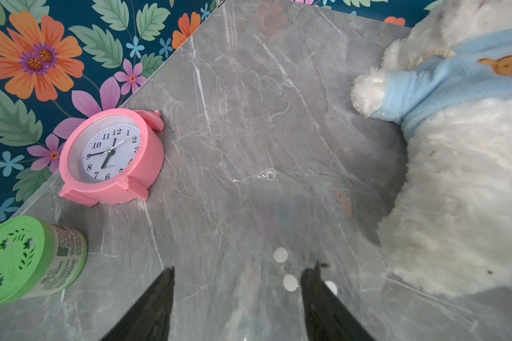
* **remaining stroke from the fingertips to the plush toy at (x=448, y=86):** 0.115 m
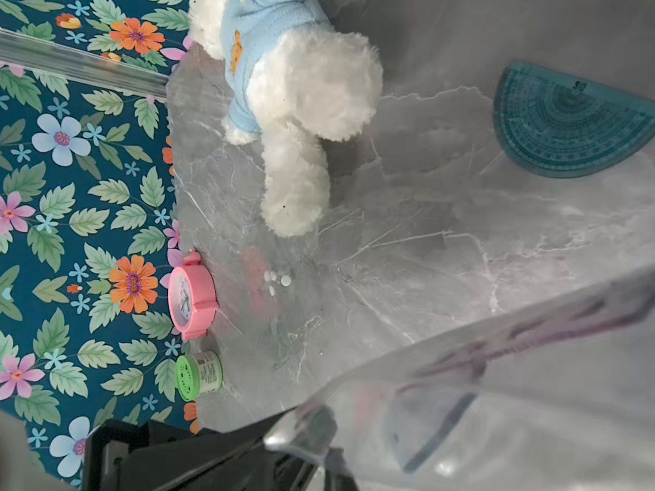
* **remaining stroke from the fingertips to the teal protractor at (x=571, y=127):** 0.189 m
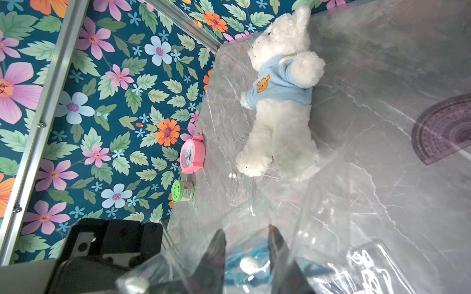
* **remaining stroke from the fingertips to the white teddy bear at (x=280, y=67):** 0.255 m
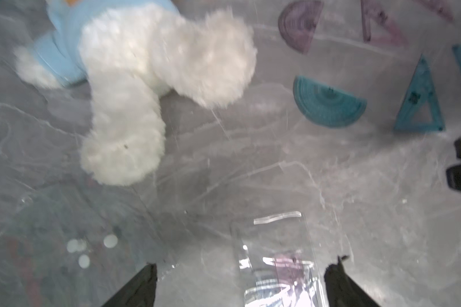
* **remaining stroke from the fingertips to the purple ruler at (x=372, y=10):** 0.312 m
